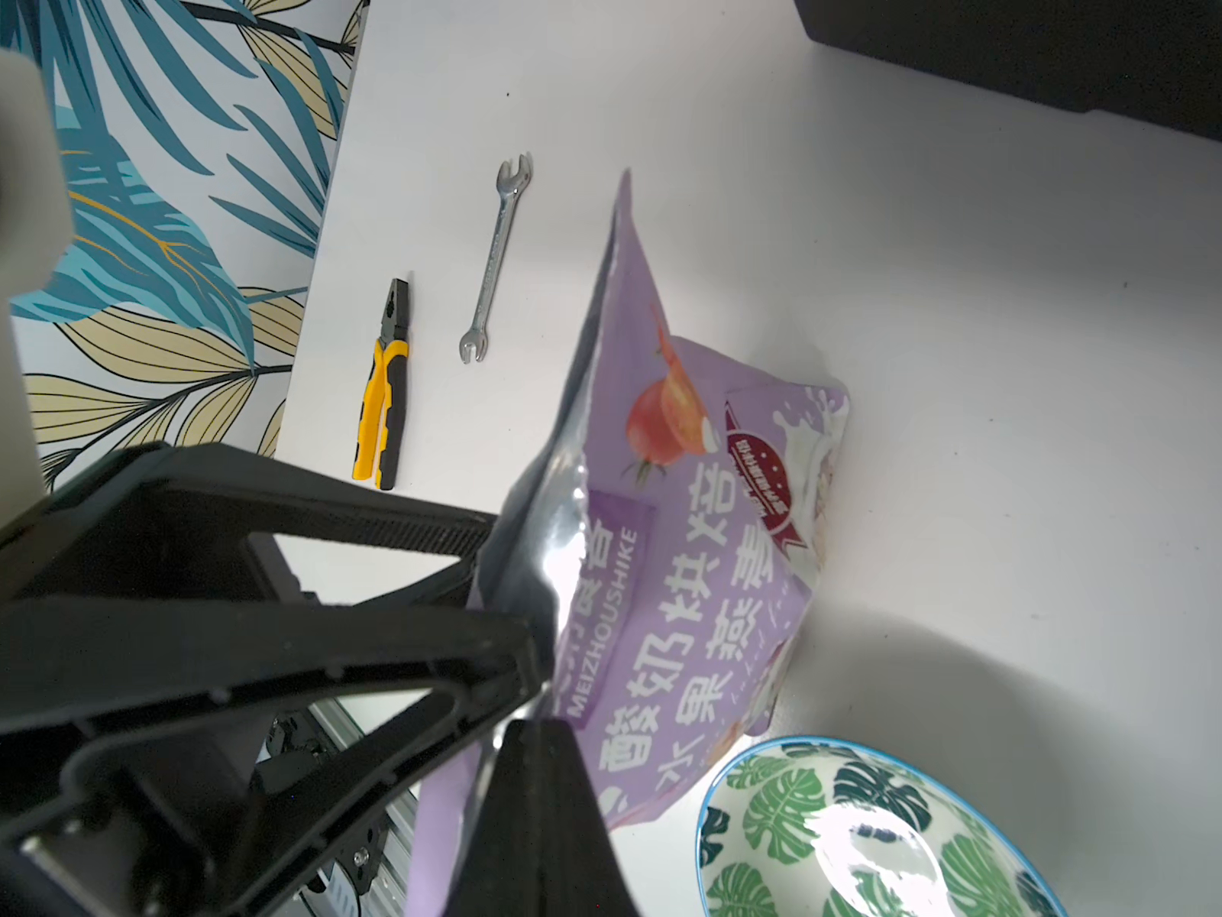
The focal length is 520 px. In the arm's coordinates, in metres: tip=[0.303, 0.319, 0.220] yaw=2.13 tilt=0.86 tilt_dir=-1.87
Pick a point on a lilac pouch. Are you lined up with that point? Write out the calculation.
Lilac pouch: pixel (667, 555)
Where the gripper would land if lowered straight down: (614, 705)
Offset right in the picture: about 0.011 m
Offset up in the picture: about 0.031 m
Picture right, in the arm's axes = (cos(yaw), sin(yaw)) = (cos(2.13), sin(2.13)) = (-0.531, 0.848)
Picture up, in the arm's axes = (-sin(yaw), cos(yaw)) = (-0.848, -0.531)
Move = offset right * picture right + offset up * picture up = 0.011 * (-0.531, 0.848) + 0.031 * (-0.848, -0.531) = (-0.032, -0.007) m
Goal = tip + move = (0.303, 0.319) + (-0.032, -0.007) = (0.271, 0.312) m
Distance to move = sqrt((-0.032)^2 + (-0.007)^2) = 0.033 m
Lined up (within 0.02 m)? 0.033 >= 0.02, so no
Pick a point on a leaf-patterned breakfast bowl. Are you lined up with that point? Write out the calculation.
Leaf-patterned breakfast bowl: pixel (830, 832)
Where the gripper would land if lowered straight down: (614, 705)
Offset right in the picture: about 0.011 m
Offset up in the picture: about -0.093 m
Picture right, in the arm's axes = (cos(yaw), sin(yaw)) = (cos(2.13), sin(2.13)) = (-0.531, 0.848)
Picture up, in the arm's axes = (-sin(yaw), cos(yaw)) = (-0.848, -0.531)
Move = offset right * picture right + offset up * picture up = 0.011 * (-0.531, 0.848) + (-0.093) * (-0.848, -0.531) = (0.073, 0.059) m
Goal = tip + move = (0.303, 0.319) + (0.073, 0.059) = (0.376, 0.378) m
Distance to move = sqrt(0.073^2 + 0.059^2) = 0.094 m
Lined up (within 0.02 m)? 0.094 >= 0.02, so no
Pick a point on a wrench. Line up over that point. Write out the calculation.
Wrench: pixel (509, 183)
Where the gripper would land if lowered straight down: (614, 705)
Offset right in the picture: about -0.177 m
Offset up in the picture: about 0.282 m
Picture right, in the arm's axes = (cos(yaw), sin(yaw)) = (cos(2.13), sin(2.13)) = (-0.531, 0.848)
Picture up, in the arm's axes = (-sin(yaw), cos(yaw)) = (-0.848, -0.531)
Move = offset right * picture right + offset up * picture up = -0.177 * (-0.531, 0.848) + 0.282 * (-0.848, -0.531) = (-0.145, -0.300) m
Goal = tip + move = (0.303, 0.319) + (-0.145, -0.300) = (0.158, 0.019) m
Distance to move = sqrt((-0.145)^2 + (-0.300)^2) = 0.333 m
Already lined up (within 0.02 m)? 0.333 >= 0.02, so no
